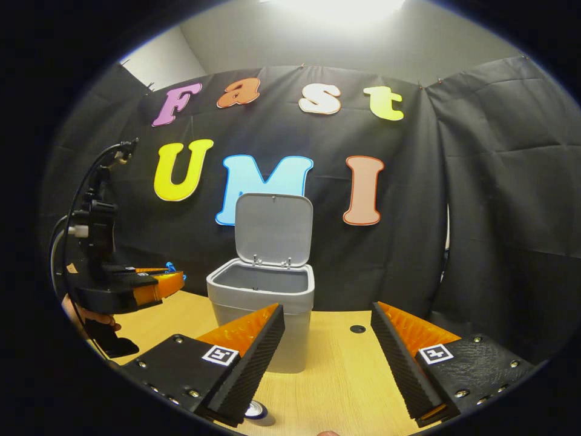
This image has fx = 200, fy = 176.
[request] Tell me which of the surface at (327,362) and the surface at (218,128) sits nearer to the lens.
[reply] the surface at (327,362)
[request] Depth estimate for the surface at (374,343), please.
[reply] ~15.8 in
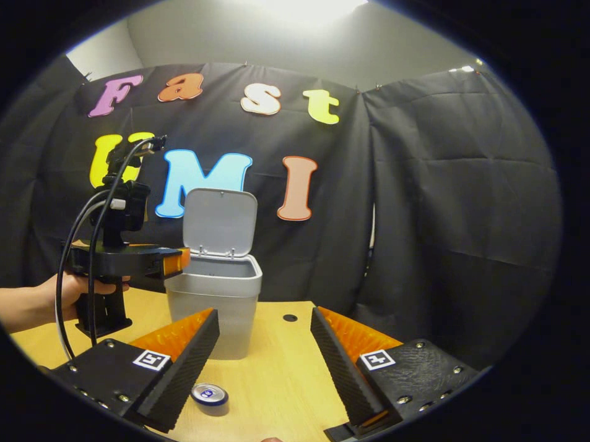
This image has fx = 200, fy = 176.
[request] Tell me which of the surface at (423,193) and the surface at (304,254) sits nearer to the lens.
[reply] the surface at (423,193)
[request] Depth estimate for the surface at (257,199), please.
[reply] ~29.3 in
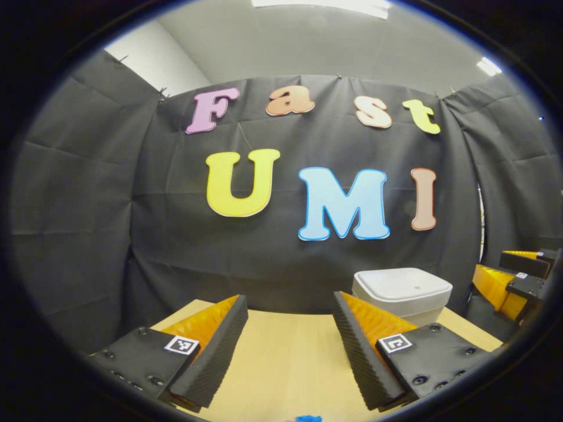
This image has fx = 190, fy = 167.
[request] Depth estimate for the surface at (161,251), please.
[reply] ~33.3 in
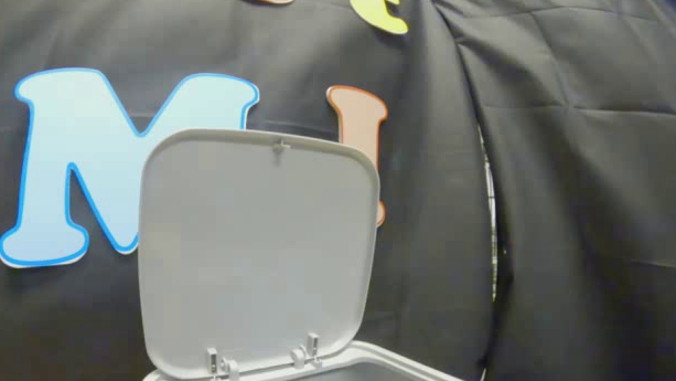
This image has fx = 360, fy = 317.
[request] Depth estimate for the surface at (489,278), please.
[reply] ~35.7 in
